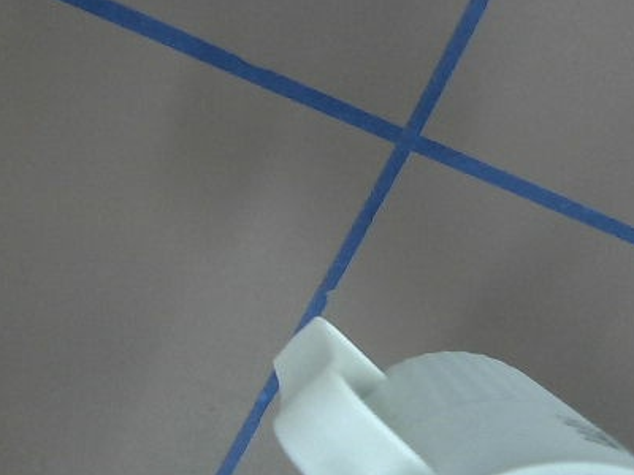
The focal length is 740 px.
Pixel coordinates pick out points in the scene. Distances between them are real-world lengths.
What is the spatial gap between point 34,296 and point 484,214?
0.848 feet

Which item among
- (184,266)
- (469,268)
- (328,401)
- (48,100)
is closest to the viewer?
(328,401)

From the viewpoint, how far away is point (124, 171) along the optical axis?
1.255 ft

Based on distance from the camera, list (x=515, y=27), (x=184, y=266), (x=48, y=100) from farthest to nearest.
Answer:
(x=184, y=266) > (x=515, y=27) > (x=48, y=100)

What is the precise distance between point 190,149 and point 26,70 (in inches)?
3.46

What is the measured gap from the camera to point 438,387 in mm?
205

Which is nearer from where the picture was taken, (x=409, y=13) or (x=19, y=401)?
(x=409, y=13)

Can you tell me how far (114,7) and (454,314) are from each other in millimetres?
263

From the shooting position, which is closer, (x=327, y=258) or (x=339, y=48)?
(x=339, y=48)

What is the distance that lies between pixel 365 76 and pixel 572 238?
0.549 ft

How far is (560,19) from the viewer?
38.8cm

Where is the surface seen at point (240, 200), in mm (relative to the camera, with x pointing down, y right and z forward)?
(-20, -42, 400)

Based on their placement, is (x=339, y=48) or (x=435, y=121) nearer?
(x=339, y=48)

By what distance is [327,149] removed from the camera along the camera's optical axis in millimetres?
397

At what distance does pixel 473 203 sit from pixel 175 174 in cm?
17.0

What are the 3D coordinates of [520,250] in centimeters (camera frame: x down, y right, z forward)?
(0.8, 12.2, 44.6)

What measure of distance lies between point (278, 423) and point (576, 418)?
0.254 feet

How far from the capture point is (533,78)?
400mm

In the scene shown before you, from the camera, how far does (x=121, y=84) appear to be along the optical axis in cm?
36.3

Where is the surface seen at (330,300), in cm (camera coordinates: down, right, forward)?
(3.7, 0.8, 43.8)

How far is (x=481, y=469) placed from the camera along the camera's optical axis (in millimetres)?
163

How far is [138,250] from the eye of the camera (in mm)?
403

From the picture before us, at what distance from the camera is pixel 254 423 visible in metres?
0.467
